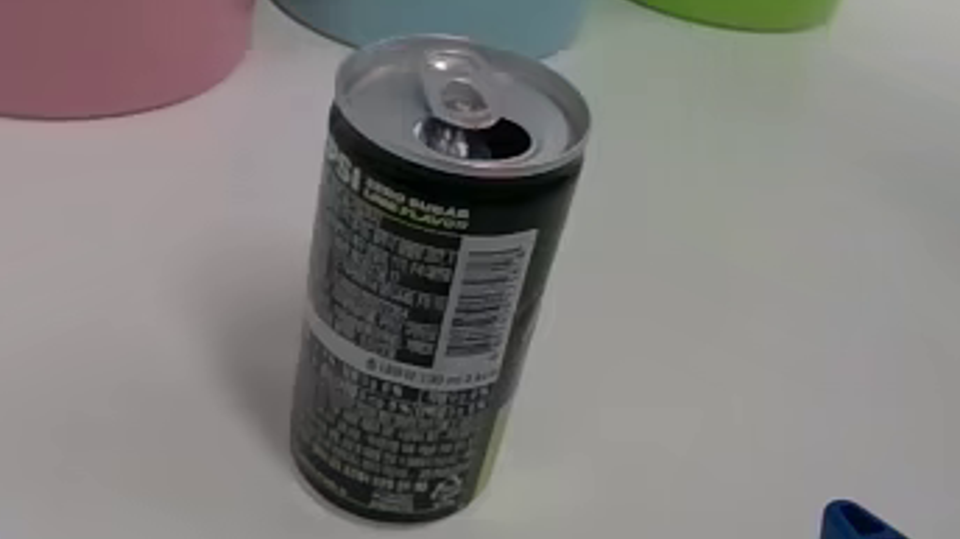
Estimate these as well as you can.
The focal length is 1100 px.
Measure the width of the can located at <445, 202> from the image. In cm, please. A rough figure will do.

about 5 cm

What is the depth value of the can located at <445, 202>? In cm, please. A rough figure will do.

about 20 cm

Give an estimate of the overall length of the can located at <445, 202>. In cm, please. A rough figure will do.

about 11 cm

